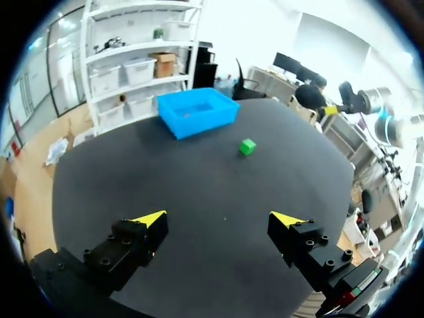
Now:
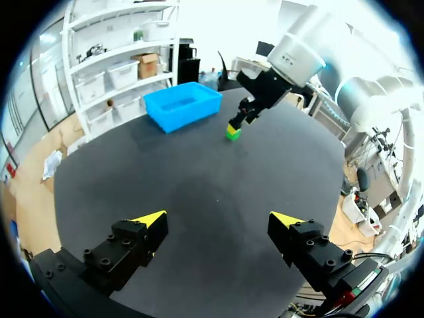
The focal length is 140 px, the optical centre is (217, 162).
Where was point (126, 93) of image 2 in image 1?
[140, 90]
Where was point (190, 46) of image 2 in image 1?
[208, 50]
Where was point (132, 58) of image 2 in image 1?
[149, 56]
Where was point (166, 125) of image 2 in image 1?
[178, 130]
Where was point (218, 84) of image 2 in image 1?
[233, 92]
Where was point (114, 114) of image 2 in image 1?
[126, 110]
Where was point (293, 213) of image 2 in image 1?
hidden
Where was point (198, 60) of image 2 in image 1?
[215, 65]
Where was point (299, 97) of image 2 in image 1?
[312, 113]
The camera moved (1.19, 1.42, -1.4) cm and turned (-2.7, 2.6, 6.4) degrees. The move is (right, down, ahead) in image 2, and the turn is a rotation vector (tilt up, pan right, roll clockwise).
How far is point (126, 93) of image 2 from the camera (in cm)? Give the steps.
In image 1: (140, 90)
Lens distortion: too large to triangulate
Depth by eye ≈ 121.0 cm
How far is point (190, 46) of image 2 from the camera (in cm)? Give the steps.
In image 1: (208, 50)
Lens distortion: too large to triangulate
Depth by eye ≈ 139.6 cm
